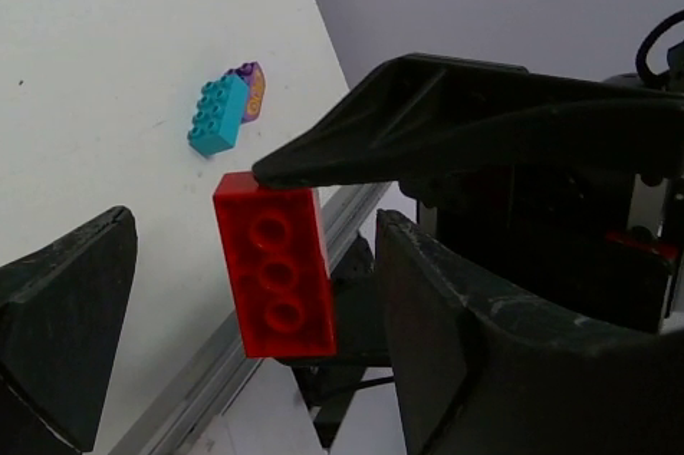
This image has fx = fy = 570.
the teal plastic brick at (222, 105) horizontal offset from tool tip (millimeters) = left 37
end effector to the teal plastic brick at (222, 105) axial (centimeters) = 23.2
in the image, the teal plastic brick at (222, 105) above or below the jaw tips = above
